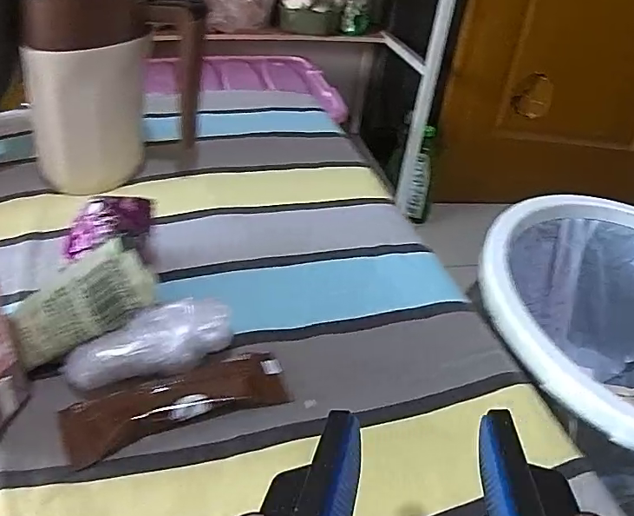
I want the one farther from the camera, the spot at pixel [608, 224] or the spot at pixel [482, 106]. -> the spot at pixel [482, 106]
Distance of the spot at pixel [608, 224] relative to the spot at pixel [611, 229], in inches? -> 0.2 in
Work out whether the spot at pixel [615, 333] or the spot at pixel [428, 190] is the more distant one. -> the spot at pixel [428, 190]
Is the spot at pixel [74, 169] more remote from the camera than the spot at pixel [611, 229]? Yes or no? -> no
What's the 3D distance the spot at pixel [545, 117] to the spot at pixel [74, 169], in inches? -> 49.1 in
